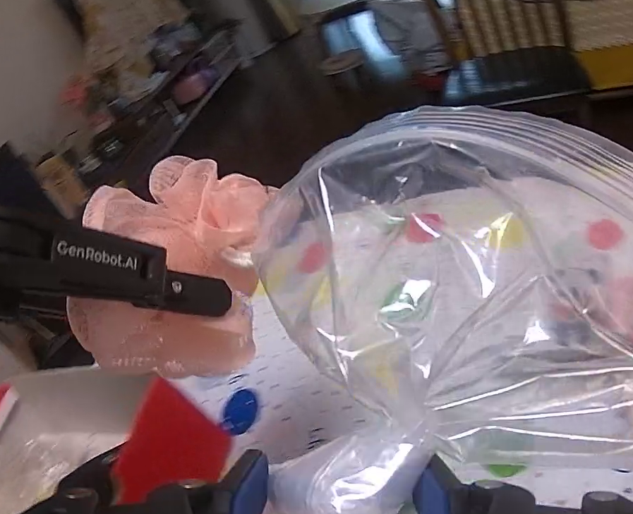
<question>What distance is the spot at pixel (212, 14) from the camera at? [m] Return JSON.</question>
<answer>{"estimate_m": 4.15}</answer>
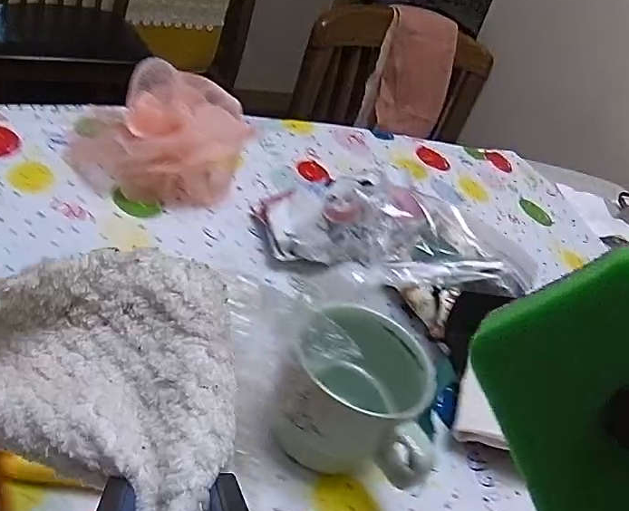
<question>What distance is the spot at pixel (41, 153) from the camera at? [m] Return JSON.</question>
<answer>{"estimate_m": 0.56}</answer>
